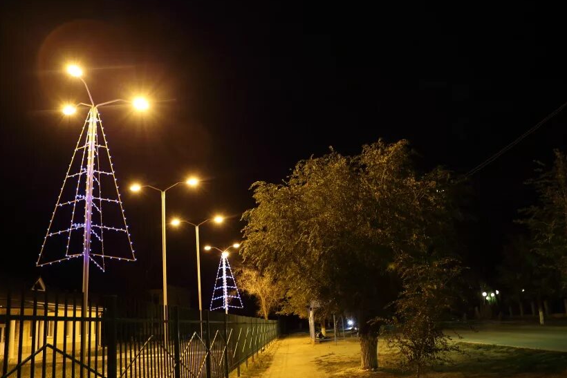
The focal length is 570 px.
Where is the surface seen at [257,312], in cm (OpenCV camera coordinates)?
(-270, 1284, 5866)

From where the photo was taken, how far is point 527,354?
701 inches

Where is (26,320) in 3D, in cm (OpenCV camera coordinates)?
(-218, 112, 480)

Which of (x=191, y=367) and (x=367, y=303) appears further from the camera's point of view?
(x=367, y=303)

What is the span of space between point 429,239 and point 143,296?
53825 millimetres

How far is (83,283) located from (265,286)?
114ft

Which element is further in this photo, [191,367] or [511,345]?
[511,345]

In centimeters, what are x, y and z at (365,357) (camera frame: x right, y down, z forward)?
(248, 510, 1691)

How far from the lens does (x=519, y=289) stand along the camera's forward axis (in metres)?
54.9

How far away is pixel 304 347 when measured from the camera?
108 feet

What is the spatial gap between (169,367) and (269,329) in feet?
96.3

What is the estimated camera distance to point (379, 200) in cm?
1487

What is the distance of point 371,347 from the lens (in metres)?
16.8

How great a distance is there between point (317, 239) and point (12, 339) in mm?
21858

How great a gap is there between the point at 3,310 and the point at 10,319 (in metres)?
16.7

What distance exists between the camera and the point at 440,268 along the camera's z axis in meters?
9.72

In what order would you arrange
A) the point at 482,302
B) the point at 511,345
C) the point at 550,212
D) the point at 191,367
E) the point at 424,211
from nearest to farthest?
the point at 191,367 → the point at 550,212 → the point at 424,211 → the point at 511,345 → the point at 482,302

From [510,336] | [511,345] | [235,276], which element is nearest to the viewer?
[511,345]

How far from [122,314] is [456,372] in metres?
10.8

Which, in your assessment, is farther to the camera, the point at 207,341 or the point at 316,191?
the point at 316,191

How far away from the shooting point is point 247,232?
1710 centimetres

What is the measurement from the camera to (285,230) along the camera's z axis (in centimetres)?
1562

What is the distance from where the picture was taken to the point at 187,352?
10.7 metres
